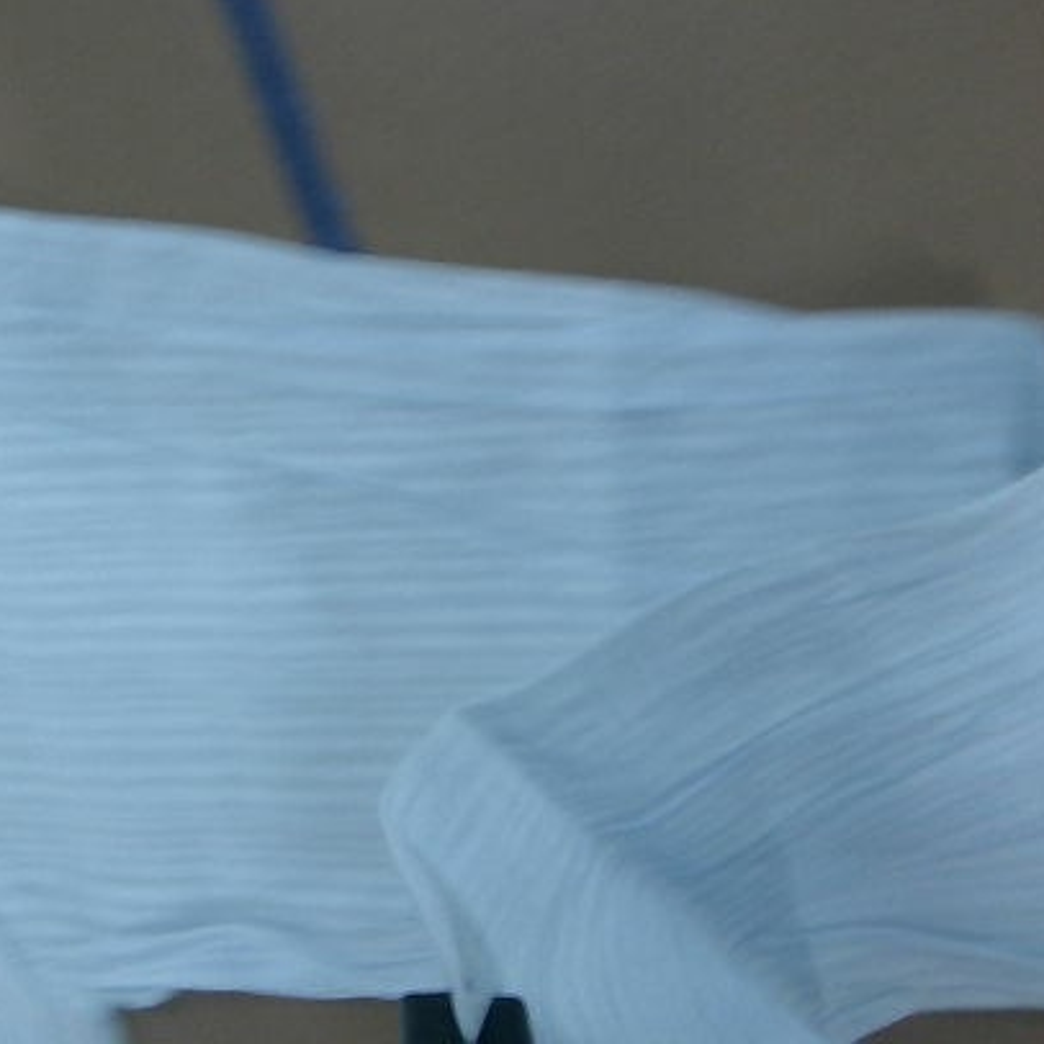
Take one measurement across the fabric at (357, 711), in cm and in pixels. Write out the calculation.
Actual size: about 16.0 cm
Opposite edges: (357, 258), (357, 993)
Size in the image = 993 - 258 = 735 px
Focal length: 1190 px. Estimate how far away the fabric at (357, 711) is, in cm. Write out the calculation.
Distance from the camera = focal length * actual size / size in the image = 1190 * 16.0 / 735 = 25.9 cm
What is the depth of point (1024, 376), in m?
0.223
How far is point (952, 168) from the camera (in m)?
0.222
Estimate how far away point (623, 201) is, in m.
0.235
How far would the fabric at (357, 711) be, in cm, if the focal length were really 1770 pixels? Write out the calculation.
Distance from the camera = focal length * actual size / size in the image = 1770 * 16.0 / 735 = 38.5 cm
